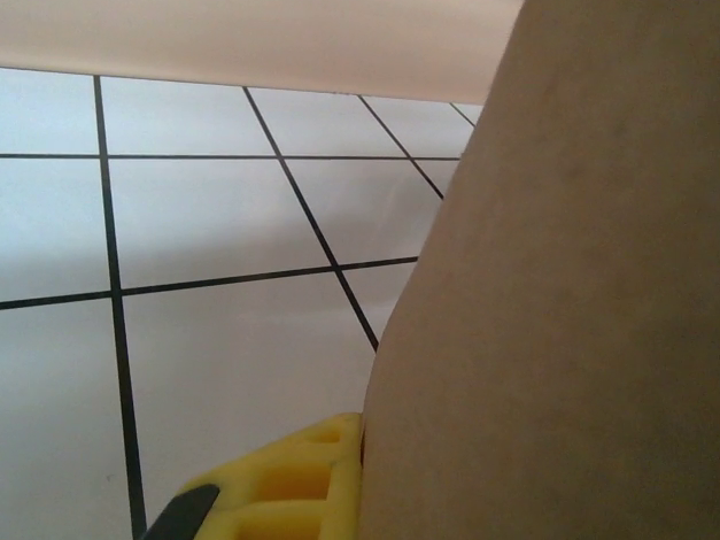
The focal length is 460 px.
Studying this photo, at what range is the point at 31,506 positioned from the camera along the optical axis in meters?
0.13

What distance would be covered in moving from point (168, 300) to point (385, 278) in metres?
0.10

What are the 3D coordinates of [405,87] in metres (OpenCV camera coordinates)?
(0.044, -0.175, 0.435)

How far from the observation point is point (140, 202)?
225mm

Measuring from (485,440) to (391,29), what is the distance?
41.7 centimetres

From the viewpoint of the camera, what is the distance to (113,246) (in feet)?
0.66

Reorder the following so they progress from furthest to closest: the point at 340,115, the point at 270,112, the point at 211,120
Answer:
1. the point at 340,115
2. the point at 270,112
3. the point at 211,120

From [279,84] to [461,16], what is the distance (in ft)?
0.61

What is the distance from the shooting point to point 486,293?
5.2cm

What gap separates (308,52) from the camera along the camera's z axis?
0.38 m

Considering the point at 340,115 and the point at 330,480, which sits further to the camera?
the point at 340,115

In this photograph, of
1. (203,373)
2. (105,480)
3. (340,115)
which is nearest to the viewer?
(105,480)

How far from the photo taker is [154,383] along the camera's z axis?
0.529ft

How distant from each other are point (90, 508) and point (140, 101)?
0.25 meters

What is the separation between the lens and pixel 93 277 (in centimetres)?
18.6

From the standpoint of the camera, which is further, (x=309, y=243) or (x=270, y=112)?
(x=270, y=112)

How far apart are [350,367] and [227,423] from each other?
54 millimetres

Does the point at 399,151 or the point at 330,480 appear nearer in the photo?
the point at 330,480

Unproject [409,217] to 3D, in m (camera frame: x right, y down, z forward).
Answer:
(0.030, -0.032, 0.279)

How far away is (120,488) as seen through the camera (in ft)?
0.44

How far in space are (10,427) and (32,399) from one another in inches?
0.40

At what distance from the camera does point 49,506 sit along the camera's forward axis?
127 millimetres

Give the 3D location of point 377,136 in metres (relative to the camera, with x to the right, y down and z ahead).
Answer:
(0.013, -0.102, 0.346)
